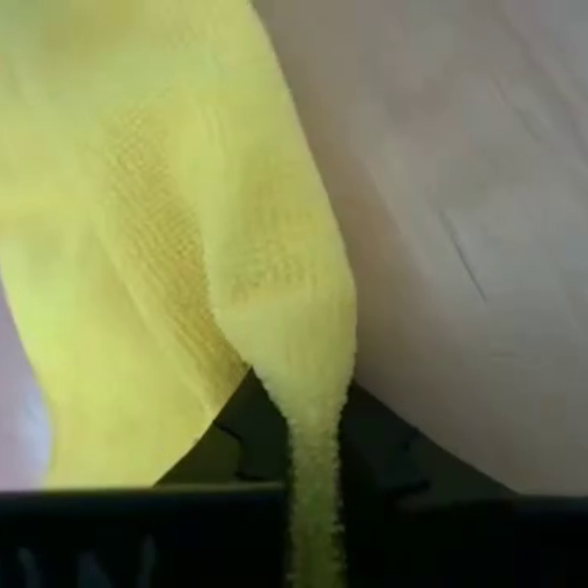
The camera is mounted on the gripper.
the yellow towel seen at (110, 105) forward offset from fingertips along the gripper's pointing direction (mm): 40
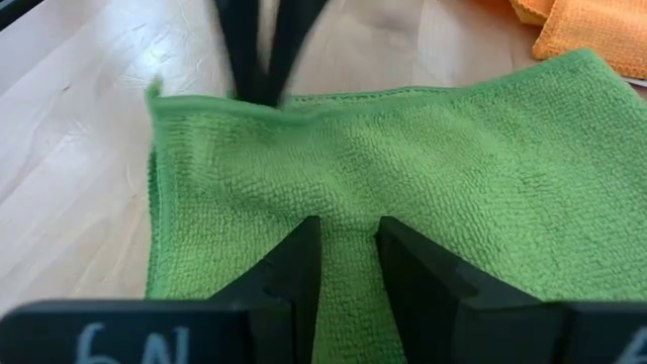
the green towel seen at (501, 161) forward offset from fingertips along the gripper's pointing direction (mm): 16
